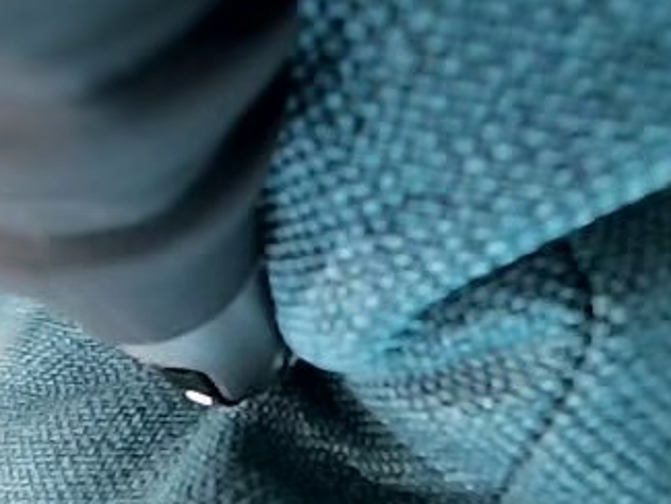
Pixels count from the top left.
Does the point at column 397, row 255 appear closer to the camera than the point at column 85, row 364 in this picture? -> yes
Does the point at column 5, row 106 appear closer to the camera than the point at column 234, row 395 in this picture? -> yes
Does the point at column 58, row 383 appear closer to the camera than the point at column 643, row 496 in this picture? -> no
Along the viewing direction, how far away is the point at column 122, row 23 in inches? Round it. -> 2in, roughly.
